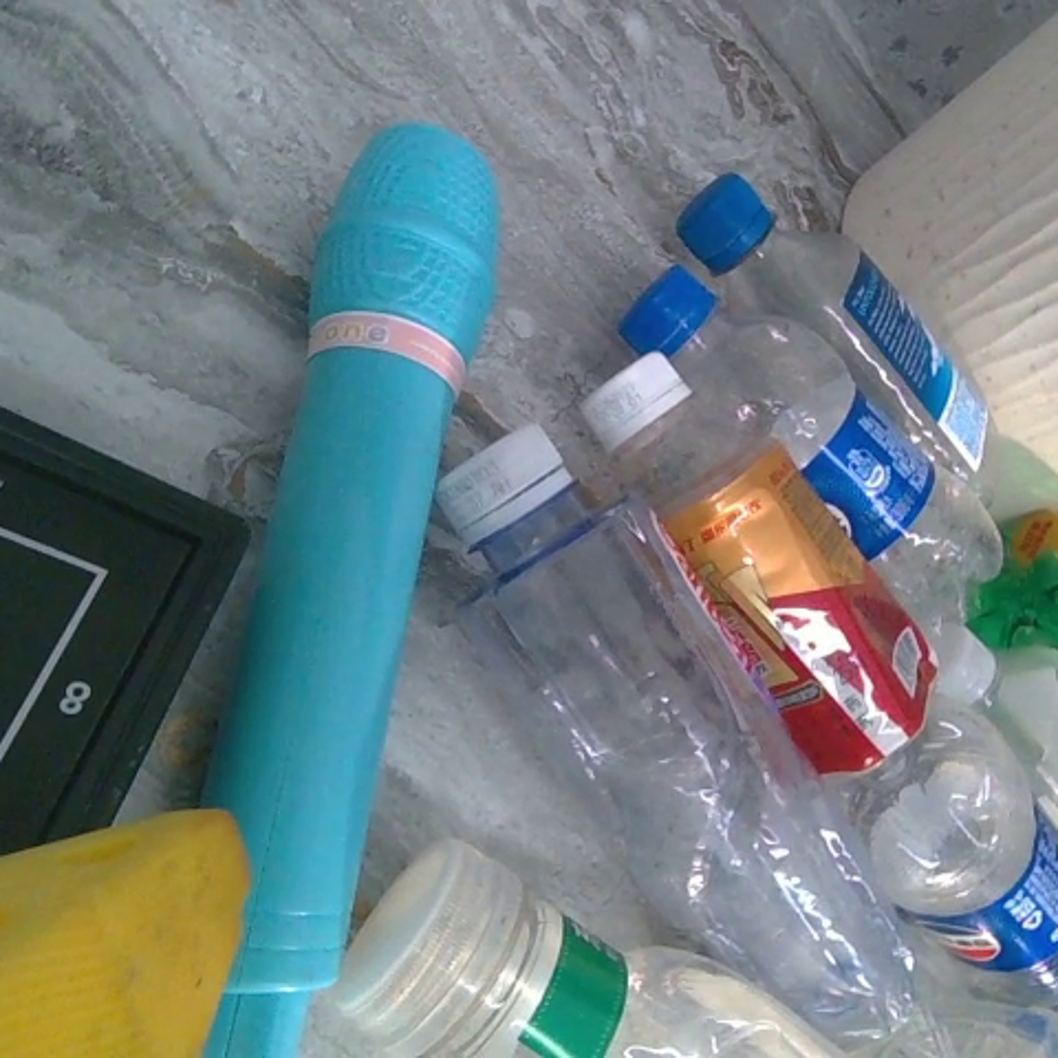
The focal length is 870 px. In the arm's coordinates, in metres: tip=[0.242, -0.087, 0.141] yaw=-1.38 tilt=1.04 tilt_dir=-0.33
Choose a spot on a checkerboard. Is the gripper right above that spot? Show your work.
Checkerboard: pixel (34, 620)
Spot straight below the gripper: (334, 872)
Error right in the picture ≈ -0.058 m
Error up in the picture ≈ 0.036 m
Picture right, in the arm's axes = (cos(yaw), sin(yaw)) = (cos(-1.38), sin(-1.38)) = (0.190, -0.982)
Picture up, in the arm's axes = (-sin(yaw), cos(yaw)) = (0.982, 0.190)
Move = error right · picture right + error up · picture up = -0.058 · (0.190, -0.982) + 0.036 · (0.982, 0.190) = (0.024, 0.064) m
New position = tip + move = (0.242, -0.087) + (0.024, 0.064) = (0.266, -0.023) m
Length of the move = √(0.024² + 0.064²) = 0.068 m
Lined up (within 0.02 m)? 0.068 ≥ 0.02, so no
